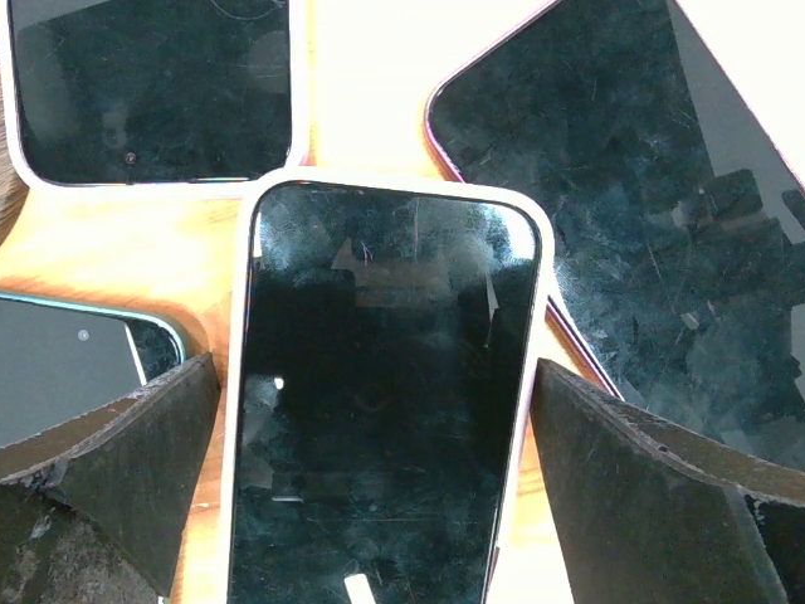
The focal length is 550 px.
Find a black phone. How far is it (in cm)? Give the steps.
Pixel: (721, 311)
Edges: (570, 332), (792, 173)
Apparent size = √((792 - 570)² + (332 - 173)²) = 273 px
Actual size ≈ 6.8 cm
Depth = focal length · actual size / apparent size = 550 · 6.8 / 273 = 13.7 cm
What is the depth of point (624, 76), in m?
0.134
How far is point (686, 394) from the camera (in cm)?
13.9
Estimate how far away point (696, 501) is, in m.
0.074
